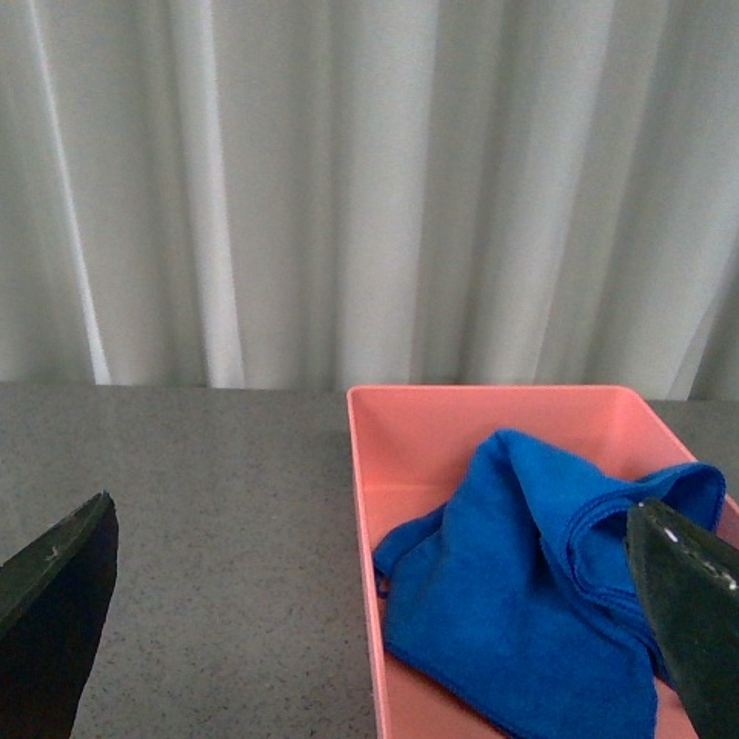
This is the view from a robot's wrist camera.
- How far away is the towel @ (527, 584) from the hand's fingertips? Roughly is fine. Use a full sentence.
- The towel @ (527, 584) is located 358 mm from the end effector's fingertips.
